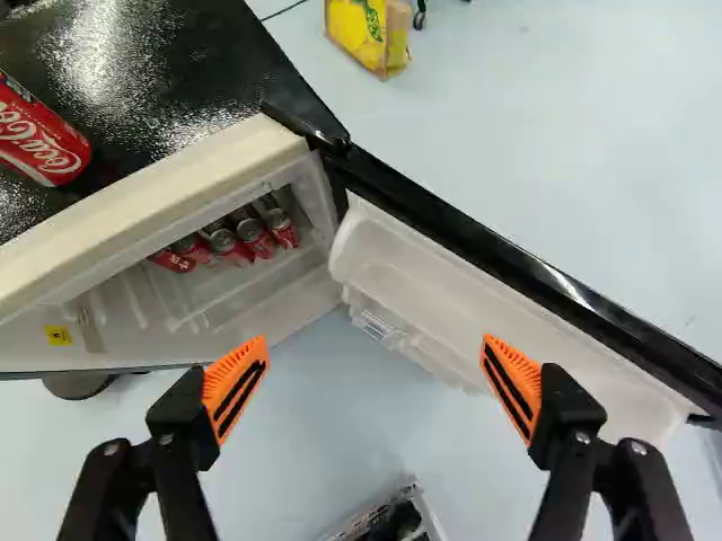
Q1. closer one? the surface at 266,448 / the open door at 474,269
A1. The open door at 474,269.

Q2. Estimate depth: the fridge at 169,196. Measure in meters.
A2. 0.234 m.

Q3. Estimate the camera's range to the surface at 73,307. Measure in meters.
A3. 0.388 m.

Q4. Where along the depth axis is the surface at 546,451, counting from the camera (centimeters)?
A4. 11.4 cm.

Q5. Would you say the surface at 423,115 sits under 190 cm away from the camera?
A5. Yes.

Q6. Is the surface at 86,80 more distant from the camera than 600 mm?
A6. No.

